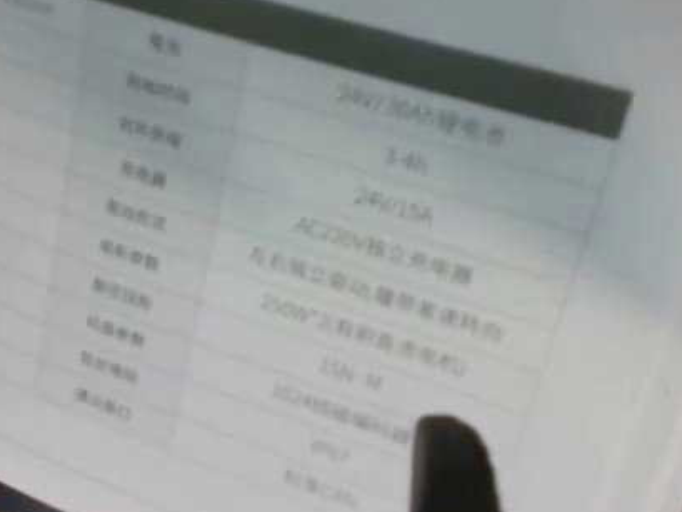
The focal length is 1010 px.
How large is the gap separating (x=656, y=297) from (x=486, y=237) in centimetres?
2.8

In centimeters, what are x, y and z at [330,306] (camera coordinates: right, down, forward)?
(-0.2, 0.9, 18.2)

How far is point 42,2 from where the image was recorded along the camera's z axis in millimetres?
187

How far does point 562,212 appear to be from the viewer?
0.544ft

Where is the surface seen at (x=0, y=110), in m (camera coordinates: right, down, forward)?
(-0.067, -0.028, 0.194)

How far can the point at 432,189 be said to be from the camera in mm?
172

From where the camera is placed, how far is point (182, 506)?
0.199 metres

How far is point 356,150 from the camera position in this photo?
0.569 ft

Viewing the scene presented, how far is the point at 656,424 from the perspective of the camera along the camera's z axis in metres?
0.168

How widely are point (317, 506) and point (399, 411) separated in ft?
0.081

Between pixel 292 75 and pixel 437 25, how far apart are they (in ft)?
0.086

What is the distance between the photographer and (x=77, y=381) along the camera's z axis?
0.200 metres

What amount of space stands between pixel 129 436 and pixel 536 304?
84 millimetres

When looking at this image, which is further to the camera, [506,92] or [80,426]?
[80,426]

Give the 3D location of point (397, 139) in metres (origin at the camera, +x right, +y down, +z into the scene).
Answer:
(0.010, -0.020, 0.171)

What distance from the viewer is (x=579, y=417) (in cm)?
17.3

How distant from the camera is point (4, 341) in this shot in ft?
0.675

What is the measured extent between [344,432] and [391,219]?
0.042 metres

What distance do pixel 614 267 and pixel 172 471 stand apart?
0.303ft
